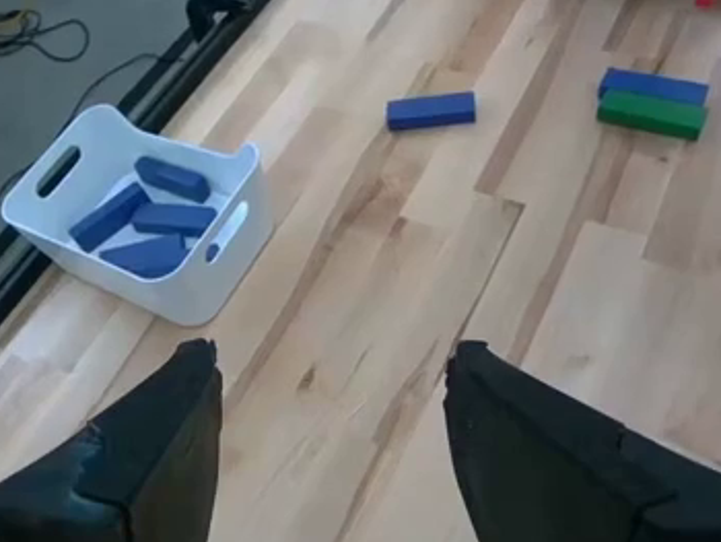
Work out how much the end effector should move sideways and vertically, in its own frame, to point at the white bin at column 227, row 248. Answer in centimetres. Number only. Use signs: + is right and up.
(-4.6, -11.2)

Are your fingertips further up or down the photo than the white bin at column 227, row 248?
down

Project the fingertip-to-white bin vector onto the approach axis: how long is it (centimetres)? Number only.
37.8

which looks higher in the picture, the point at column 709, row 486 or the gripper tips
the gripper tips

